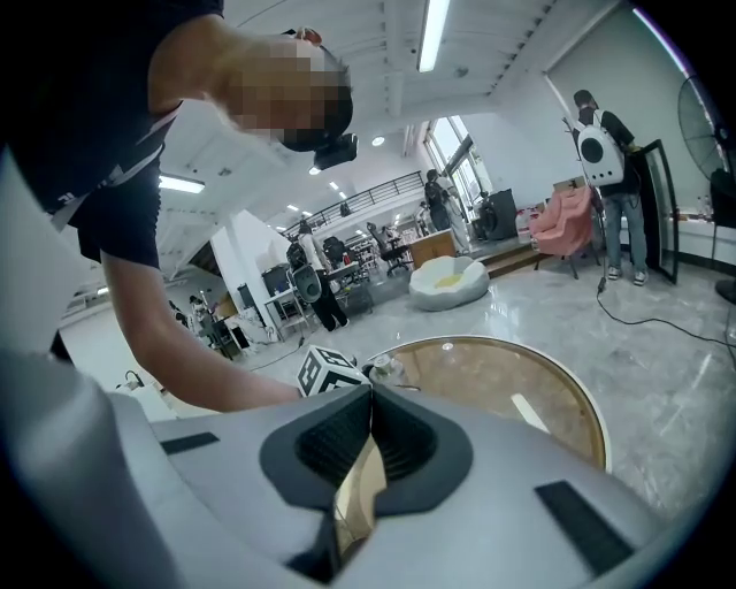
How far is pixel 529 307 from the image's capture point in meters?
1.132

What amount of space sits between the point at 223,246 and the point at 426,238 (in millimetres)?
4327

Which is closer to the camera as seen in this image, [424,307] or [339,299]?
[424,307]

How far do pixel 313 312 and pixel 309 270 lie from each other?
1.197 m

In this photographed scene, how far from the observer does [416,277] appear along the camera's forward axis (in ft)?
7.215

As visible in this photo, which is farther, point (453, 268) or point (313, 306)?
point (313, 306)

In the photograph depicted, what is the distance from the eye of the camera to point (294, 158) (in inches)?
93.19

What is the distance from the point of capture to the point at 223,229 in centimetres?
327.0

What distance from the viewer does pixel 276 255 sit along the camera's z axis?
13.514 ft

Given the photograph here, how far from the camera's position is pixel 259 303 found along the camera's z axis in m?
3.073

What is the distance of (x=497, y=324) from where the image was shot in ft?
3.804

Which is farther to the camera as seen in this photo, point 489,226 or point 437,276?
point 489,226

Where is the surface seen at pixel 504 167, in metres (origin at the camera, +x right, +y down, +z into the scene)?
(2.781, -2.679, 2.573)

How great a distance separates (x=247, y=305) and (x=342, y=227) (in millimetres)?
4365

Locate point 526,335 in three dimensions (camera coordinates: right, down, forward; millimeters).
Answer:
(1021, 255, 901)

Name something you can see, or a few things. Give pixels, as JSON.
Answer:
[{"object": "table", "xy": [506, 379]}]

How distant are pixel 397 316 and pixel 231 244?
11.284ft

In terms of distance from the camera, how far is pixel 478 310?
4.864 feet
